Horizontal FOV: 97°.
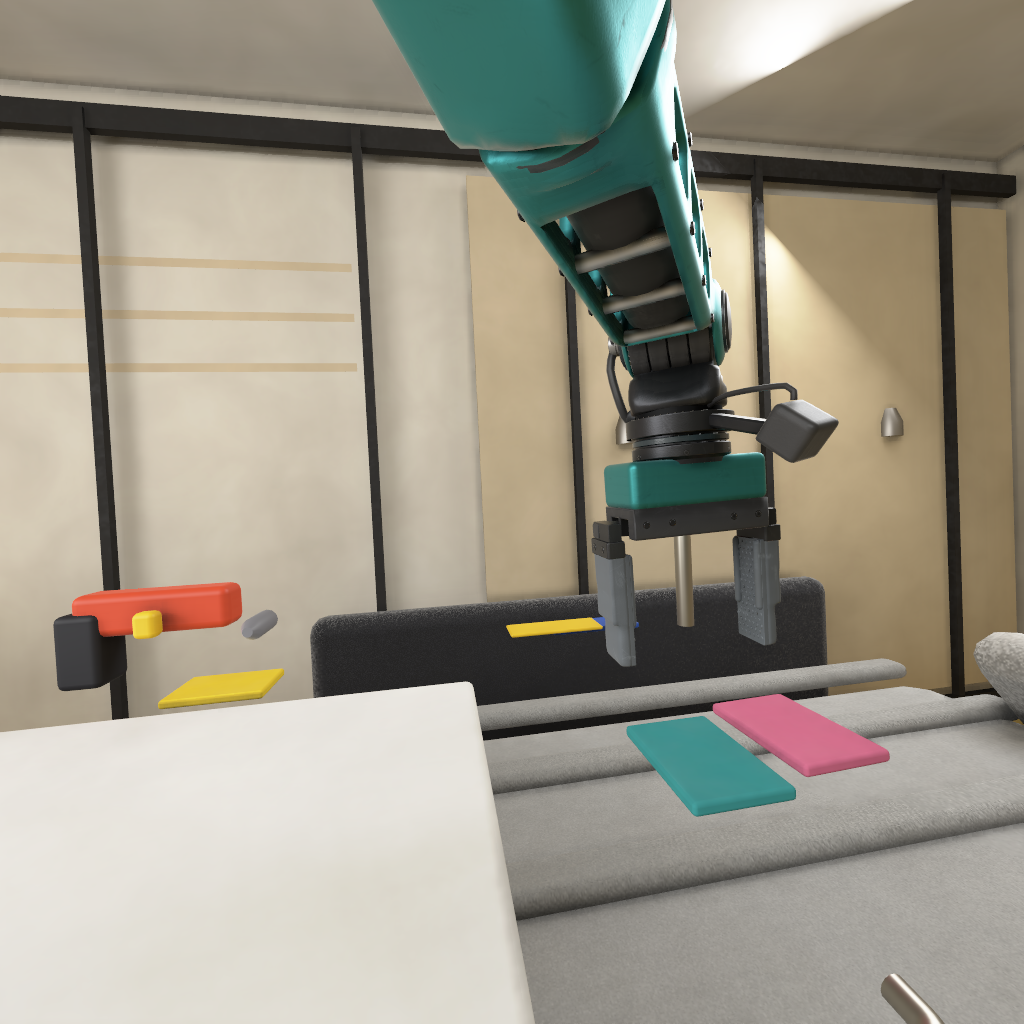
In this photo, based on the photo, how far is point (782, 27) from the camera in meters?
1.43

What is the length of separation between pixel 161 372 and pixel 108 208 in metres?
0.56

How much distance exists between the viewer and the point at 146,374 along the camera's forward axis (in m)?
1.55

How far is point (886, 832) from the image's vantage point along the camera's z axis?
0.78 metres

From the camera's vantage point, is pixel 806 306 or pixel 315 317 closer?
pixel 315 317

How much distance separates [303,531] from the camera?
5.370ft

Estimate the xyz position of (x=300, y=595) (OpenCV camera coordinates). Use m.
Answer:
(-0.764, 0.302, 1.638)

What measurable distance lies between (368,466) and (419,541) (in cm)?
33.3

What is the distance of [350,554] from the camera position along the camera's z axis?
1.66 metres

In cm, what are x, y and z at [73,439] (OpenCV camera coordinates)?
(-146.9, -24.3, 152.0)

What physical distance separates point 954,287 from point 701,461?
8.816ft

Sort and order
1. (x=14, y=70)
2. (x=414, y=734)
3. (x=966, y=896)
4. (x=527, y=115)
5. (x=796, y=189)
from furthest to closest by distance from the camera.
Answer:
(x=796, y=189), (x=14, y=70), (x=966, y=896), (x=414, y=734), (x=527, y=115)

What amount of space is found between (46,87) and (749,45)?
2.31m

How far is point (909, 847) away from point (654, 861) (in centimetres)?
45.2

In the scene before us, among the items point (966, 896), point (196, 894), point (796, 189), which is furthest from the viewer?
point (796, 189)

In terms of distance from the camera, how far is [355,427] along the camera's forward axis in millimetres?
1660

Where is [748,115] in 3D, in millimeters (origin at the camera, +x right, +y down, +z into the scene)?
(918, -1539, 1761)

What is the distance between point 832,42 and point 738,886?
2.37 metres

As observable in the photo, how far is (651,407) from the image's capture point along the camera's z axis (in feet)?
0.96

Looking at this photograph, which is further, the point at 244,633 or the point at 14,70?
the point at 14,70

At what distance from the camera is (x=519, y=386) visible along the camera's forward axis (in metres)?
1.70

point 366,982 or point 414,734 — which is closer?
point 366,982

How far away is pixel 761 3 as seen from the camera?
4.456 feet
